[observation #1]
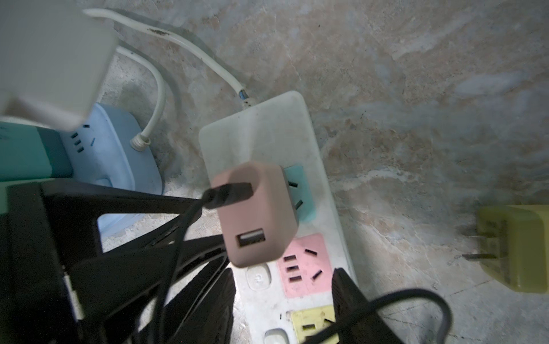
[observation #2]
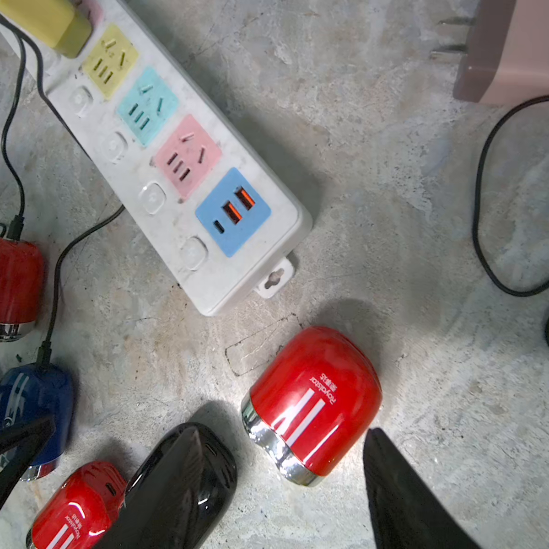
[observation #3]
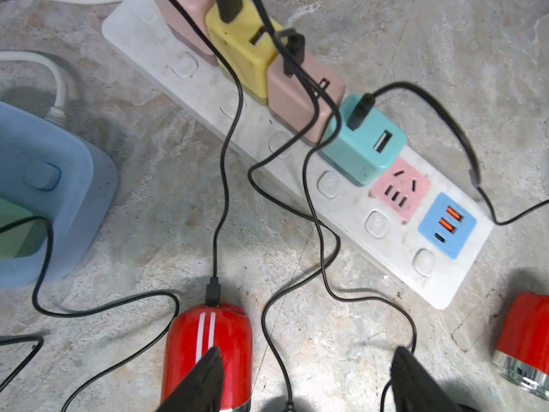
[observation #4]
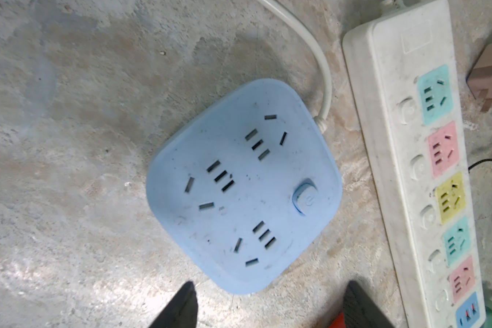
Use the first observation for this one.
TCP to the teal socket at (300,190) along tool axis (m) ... 0.042
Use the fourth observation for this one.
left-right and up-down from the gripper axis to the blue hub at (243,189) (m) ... left by 0.014, then up by 0.012
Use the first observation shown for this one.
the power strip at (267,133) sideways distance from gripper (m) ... left by 0.008
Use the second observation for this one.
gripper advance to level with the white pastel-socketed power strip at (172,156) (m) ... 0.126
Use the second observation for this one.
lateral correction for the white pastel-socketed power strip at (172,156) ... left
